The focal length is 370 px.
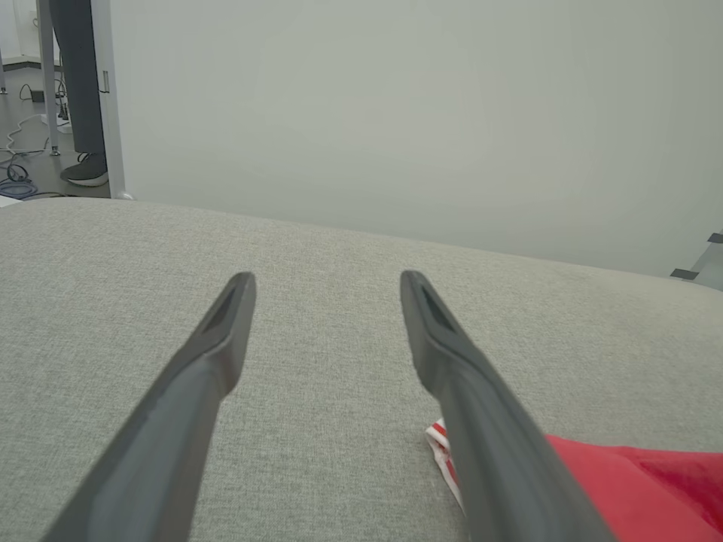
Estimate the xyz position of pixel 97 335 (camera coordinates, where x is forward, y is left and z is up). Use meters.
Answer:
(0.234, 0.183, -0.045)

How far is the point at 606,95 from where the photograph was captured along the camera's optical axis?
625 mm

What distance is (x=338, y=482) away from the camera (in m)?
0.203

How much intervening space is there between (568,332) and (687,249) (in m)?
0.655

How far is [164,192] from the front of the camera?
0.656 metres

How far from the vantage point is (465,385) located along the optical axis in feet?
0.251

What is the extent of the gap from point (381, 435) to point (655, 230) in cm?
81.1

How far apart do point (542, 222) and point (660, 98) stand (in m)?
0.262

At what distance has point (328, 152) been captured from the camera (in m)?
0.638

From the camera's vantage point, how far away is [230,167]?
639 mm

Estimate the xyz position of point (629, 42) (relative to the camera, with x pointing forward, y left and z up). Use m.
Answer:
(0.580, -0.404, 0.346)

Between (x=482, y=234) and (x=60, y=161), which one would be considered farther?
(x=60, y=161)

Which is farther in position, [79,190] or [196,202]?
[79,190]

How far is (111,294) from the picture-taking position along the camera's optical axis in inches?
10.49

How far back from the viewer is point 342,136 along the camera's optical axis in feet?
2.050

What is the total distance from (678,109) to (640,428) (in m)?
0.613

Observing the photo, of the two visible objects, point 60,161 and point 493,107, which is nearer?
point 493,107

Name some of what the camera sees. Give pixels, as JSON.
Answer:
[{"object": "garment", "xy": [660, 482]}]
